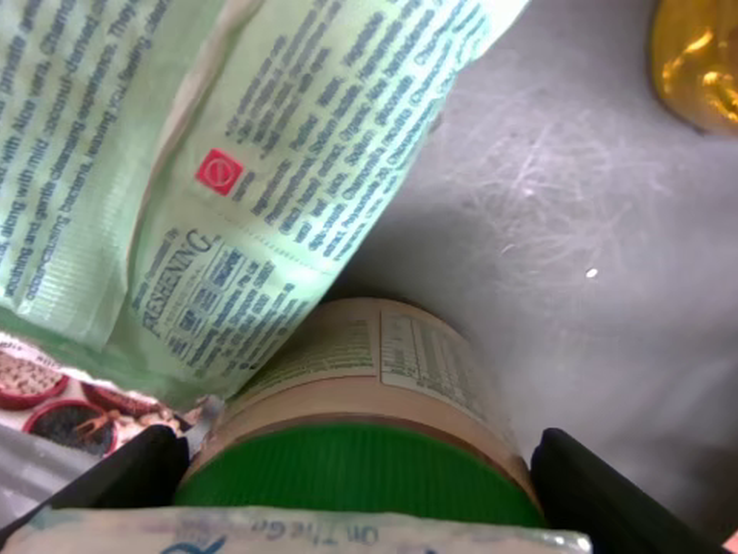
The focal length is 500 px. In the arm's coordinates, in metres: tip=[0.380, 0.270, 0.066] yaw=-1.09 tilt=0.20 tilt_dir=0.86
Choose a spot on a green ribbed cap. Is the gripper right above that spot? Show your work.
Green ribbed cap: at (369, 468)
Where the gripper would land: (357, 360)
Offset right in the picture ≈ 0.006 m
Offset up in the picture ≈ 0.014 m, after correcting for the viewing angle (in raw pixels, the point is below the landing spot)
Picture right, in the arm's axes = (cos(yaw), sin(yaw)) = (cos(-1.09), sin(-1.09)) = (0.462, -0.887)
Picture up, in the arm's axes = (-sin(yaw), cos(yaw)) = (0.887, 0.462)
Move = offset right × picture right + offset up × picture up = 0.006 × (0.462, -0.887) + 0.014 × (0.887, 0.462) = (0.015, 0.001) m
Goal = tip + move = (0.380, 0.270) + (0.015, 0.001) = (0.395, 0.271) m
Length of the move = √(0.015² + 0.001²) = 0.015 m
Lined up (within 0.02 m)? 0.015 < 0.02, so yes
